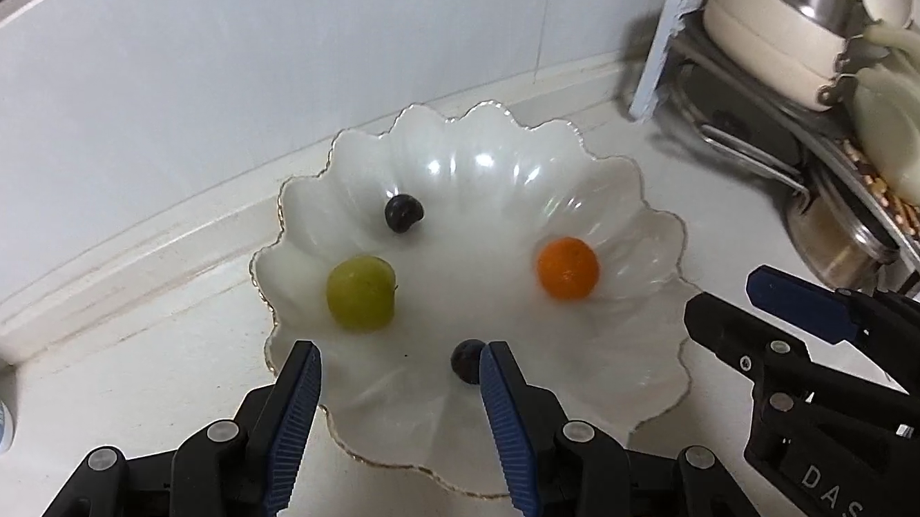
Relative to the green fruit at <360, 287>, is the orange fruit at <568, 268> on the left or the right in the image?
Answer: Right
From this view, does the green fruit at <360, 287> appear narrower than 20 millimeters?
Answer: No
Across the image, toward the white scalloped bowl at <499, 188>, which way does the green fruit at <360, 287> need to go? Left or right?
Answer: Right
